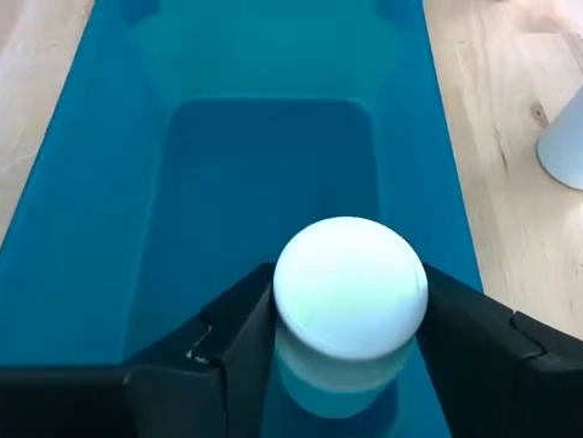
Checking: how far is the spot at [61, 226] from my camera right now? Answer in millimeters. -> ~127 mm
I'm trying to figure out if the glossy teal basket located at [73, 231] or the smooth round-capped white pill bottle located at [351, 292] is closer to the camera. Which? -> The smooth round-capped white pill bottle
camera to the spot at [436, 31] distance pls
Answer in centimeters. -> ~24.2 cm
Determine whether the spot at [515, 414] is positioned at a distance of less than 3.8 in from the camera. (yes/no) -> Yes
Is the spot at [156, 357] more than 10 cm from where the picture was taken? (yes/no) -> No
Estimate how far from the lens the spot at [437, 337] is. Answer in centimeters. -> ~8.6 cm
